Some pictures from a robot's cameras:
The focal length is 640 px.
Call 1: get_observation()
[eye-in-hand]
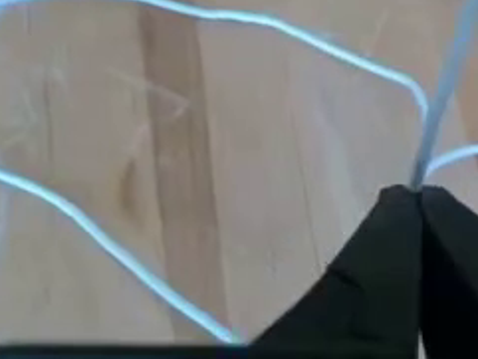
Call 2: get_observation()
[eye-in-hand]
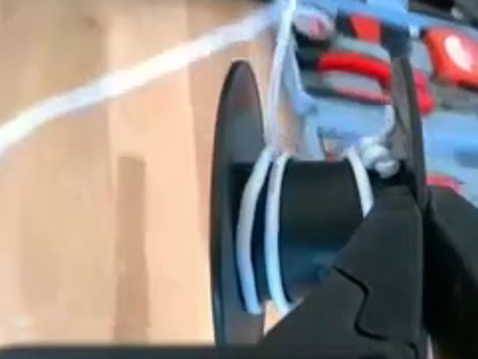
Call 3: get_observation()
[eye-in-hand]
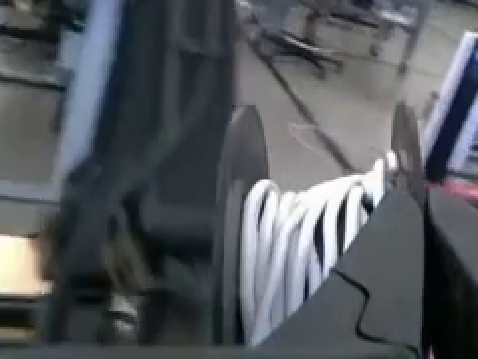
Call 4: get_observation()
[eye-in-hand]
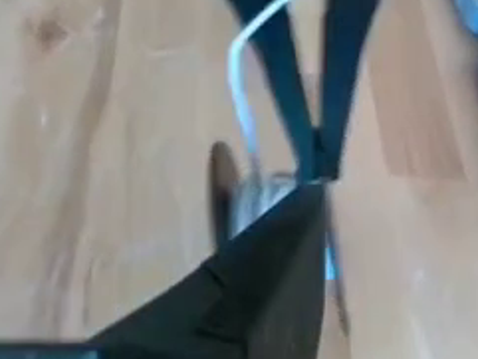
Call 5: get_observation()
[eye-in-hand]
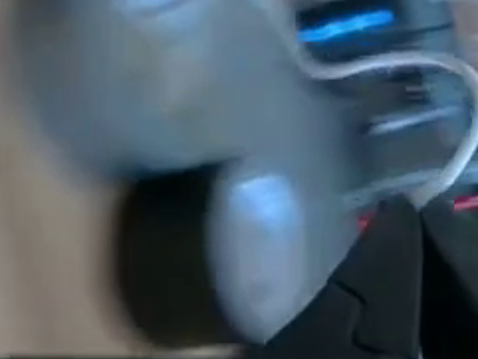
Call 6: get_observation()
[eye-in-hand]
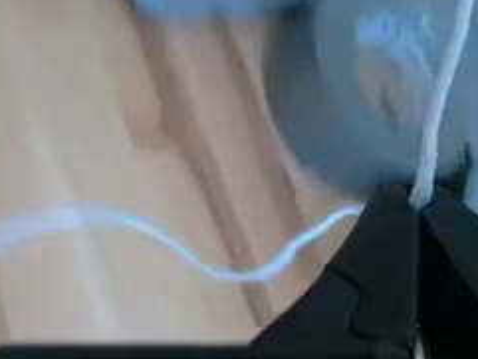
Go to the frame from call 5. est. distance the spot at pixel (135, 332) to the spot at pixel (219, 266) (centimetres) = 5
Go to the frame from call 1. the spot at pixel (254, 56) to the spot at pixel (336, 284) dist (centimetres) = 12
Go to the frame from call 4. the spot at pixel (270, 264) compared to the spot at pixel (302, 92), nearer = spot at pixel (270, 264)
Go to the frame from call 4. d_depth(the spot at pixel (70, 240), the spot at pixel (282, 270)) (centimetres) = 20
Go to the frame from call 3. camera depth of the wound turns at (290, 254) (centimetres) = 13
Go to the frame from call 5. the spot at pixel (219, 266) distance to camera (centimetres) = 35
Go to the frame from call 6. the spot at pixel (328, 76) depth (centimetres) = 34
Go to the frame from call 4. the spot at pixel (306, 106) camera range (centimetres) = 19
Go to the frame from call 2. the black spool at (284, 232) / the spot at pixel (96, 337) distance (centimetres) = 22
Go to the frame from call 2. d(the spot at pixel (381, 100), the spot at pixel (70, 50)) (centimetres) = 21
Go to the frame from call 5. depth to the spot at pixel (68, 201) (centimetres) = 33
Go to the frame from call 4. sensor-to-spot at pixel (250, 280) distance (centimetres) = 7
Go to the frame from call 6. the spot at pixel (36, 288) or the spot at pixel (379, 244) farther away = spot at pixel (36, 288)
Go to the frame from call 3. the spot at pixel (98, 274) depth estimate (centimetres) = 51
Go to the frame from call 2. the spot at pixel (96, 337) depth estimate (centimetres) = 32
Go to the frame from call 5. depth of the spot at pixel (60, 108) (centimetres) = 34
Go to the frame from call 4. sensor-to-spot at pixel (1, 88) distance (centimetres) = 30
